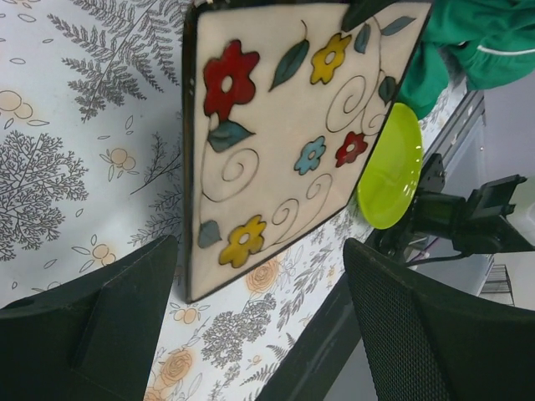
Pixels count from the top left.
Is the small lime green plate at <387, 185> leftwards compared to the claw? (yes/no)
=> no
How far must the end effector move forward until its tips are level with the small lime green plate?
=> 20.0 cm
How far off are the gripper fingertips from the green garment at <489, 33>?
=> 37.6 cm
